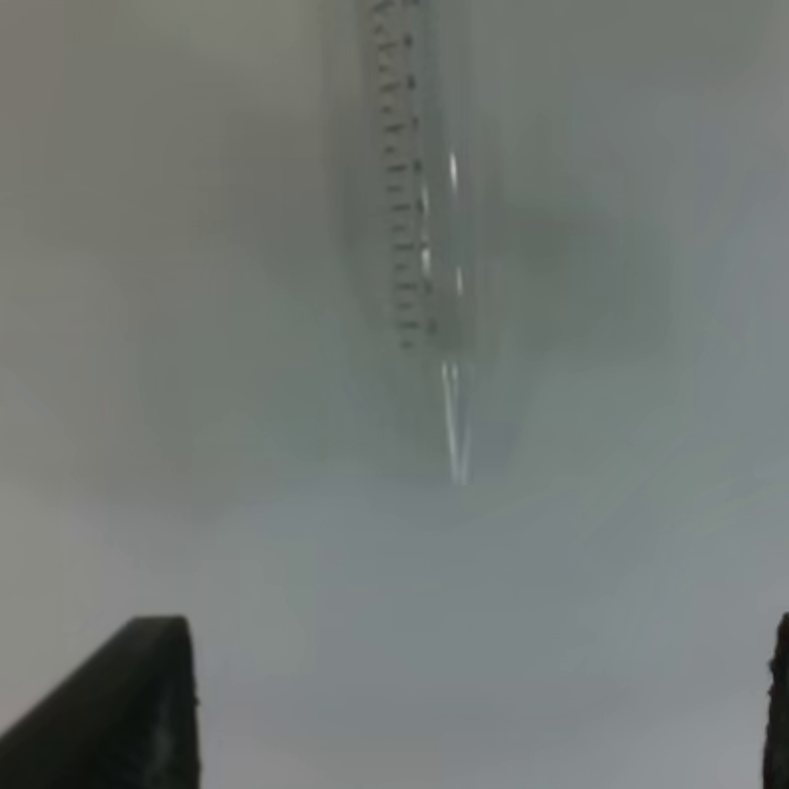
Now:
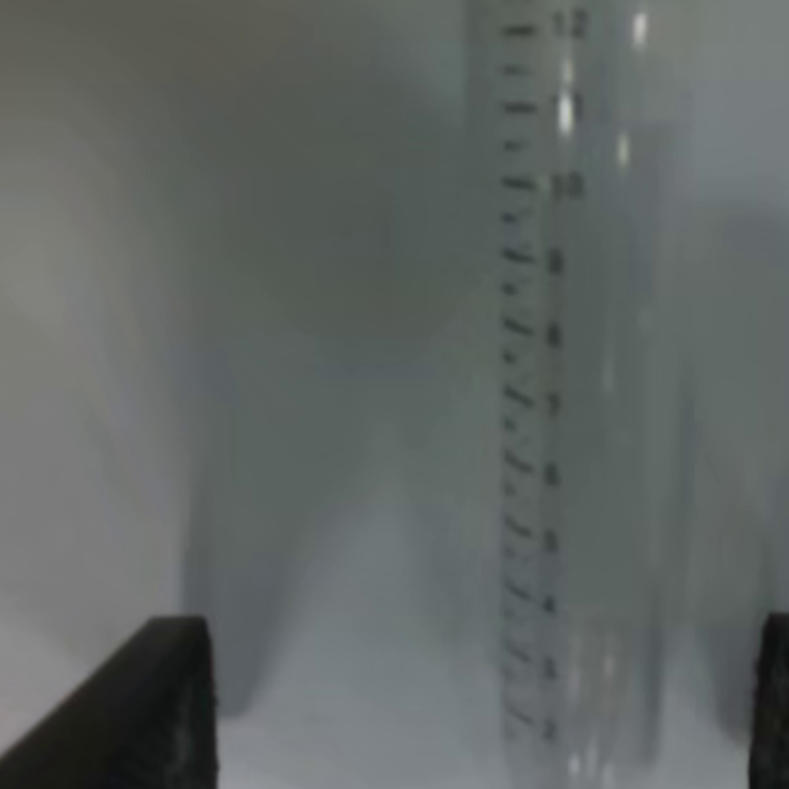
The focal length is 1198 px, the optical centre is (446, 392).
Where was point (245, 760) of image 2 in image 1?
[220, 395]
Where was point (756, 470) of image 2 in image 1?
[515, 183]
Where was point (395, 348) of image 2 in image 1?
[293, 122]
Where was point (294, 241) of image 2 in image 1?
[228, 61]
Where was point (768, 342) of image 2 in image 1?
[512, 103]
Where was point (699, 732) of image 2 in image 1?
[500, 355]
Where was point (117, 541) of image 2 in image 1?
[133, 255]
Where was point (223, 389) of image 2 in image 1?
[192, 155]
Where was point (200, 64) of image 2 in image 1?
out of view
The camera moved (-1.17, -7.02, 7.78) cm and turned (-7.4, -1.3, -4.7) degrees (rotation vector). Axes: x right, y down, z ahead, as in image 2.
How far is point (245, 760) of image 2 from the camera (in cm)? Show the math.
In image 1: (220, 395)
Lens distortion: small
Corrected for the turn = (220, 395) rotated by (7.4, 1.3, 4.7) degrees = (253, 222)
Shift in y = 222 − 760 = -538 px
Pixels from centre = 222 − 392 = -170 px
Depth = (focal length × move down − pixels from centre × move ahead) / shift = (1198 × (-7.02) − (-170) × 7.78) / (-538) = (-8409.96 − (-1322.6)) / (-538) = -7087.36 / (-538) = 13.2 cm
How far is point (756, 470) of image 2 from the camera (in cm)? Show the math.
In image 1: (515, 183)
Lens distortion: small
Corrected for the turn = (515, 183) rotated by (7.4, 1.3, 4.7) degrees = (569, 26)
Shift in y = 26 − 470 = -444 px
Pixels from centre = 26 − 392 = -366 px
Depth = (focal length × move down − pixels from centre × move ahead) / shift = (1198 × (-7.02) − (-366) × 7.78) / (-444) = (-8409.96 − (-2847.48)) / (-444) = -5562.48 / (-444) = 12.5 cm
